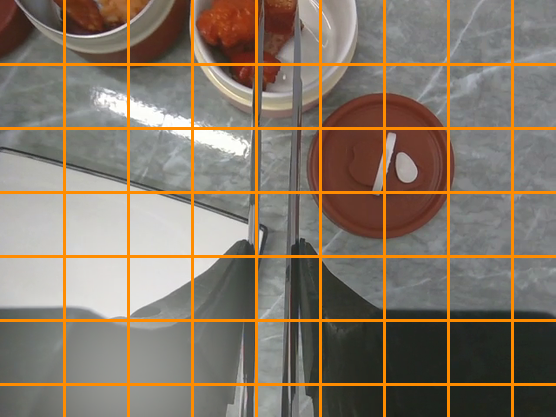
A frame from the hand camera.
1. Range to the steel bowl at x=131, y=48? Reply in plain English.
240 mm from the camera.
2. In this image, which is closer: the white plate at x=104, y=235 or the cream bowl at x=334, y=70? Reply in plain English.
The cream bowl, it seems.
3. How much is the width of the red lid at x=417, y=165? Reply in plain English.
About 114 mm, judging by the image.
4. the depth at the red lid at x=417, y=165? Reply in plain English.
It's 266 mm away.
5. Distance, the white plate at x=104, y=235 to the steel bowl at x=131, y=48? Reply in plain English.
The distance is about 143 mm.
